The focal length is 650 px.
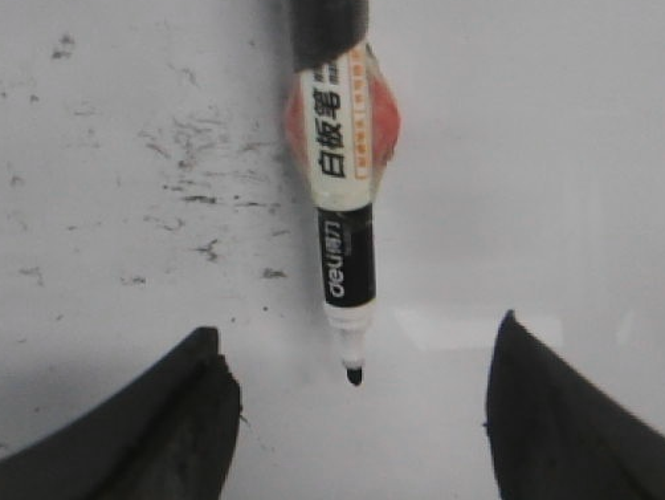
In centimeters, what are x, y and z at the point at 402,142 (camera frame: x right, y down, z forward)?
(1.9, -3.0, 17.8)

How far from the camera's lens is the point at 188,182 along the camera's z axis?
18.2 cm

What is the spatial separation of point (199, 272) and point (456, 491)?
0.422ft

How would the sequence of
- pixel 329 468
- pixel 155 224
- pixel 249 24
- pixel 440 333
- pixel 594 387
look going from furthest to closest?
pixel 329 468
pixel 440 333
pixel 155 224
pixel 249 24
pixel 594 387

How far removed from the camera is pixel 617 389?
0.23 metres

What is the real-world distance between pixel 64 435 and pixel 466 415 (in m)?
0.17

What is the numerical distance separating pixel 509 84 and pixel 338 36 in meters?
0.06

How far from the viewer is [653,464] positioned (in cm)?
7.4

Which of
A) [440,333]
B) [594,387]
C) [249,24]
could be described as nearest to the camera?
[594,387]

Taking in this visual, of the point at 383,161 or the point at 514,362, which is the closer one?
the point at 514,362

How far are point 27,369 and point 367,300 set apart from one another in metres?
0.11

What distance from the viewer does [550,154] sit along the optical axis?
0.18 m

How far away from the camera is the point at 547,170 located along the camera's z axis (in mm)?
184

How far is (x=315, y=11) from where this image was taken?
0.14 metres

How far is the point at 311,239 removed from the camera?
0.19 m

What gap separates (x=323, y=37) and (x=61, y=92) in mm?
73

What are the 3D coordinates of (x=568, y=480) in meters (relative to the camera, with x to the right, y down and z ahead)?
(0.031, 0.031, 0.086)

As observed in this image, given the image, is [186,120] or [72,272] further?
[72,272]

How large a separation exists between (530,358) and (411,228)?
3.51 inches

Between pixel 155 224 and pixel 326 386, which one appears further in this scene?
pixel 326 386

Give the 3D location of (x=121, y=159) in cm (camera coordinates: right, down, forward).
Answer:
(-5.7, -2.4, 17.8)

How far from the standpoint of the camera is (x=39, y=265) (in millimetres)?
192

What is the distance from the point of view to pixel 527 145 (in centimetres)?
18.0
